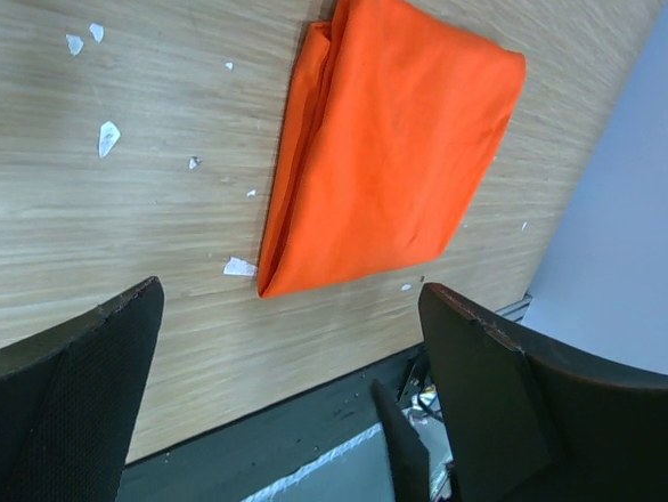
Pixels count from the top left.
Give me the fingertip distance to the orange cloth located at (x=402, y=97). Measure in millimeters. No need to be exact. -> 189
